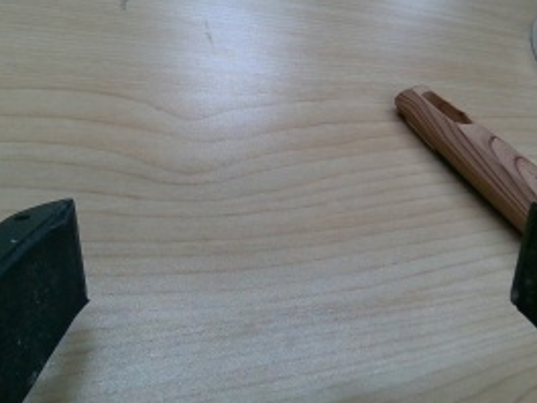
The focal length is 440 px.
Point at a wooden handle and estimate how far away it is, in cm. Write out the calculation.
Position in the image: (513, 184)
Opposite edges: (471, 180), (503, 141)
Apparent size = sqrt((503 - 471)^2 + (180 - 141)^2) = 50 px
Physical size ≈ 1.8 cm
Depth = focal length * physical size / apparent size = 440 * 1.8 / 50 = 15.8 cm
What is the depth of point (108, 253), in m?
0.119
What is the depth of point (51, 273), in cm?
7.5
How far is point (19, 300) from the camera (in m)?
0.066
